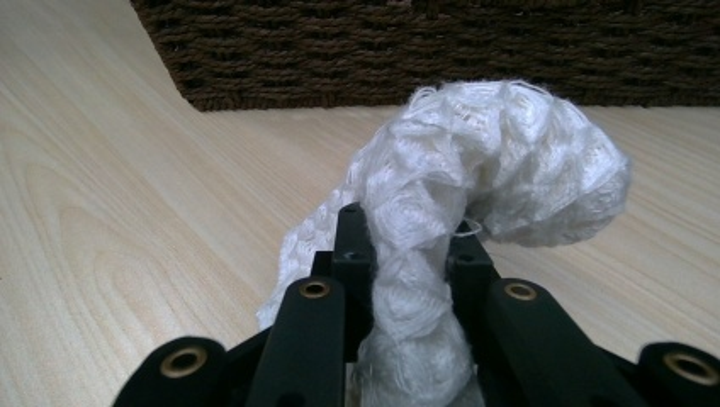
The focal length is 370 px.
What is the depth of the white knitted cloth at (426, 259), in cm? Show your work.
True span: about 7.3 cm
Edges: (360, 352), (546, 94)
Span in pixels = sqrt((546 - 360)^2 + (352 - 94)^2) = 318 px
Depth = focal length * true span / span in pixels = 370 * 7.3 / 318 = 8.5 cm
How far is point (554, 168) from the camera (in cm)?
8.3
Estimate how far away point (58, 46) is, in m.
0.260
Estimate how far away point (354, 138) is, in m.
0.208
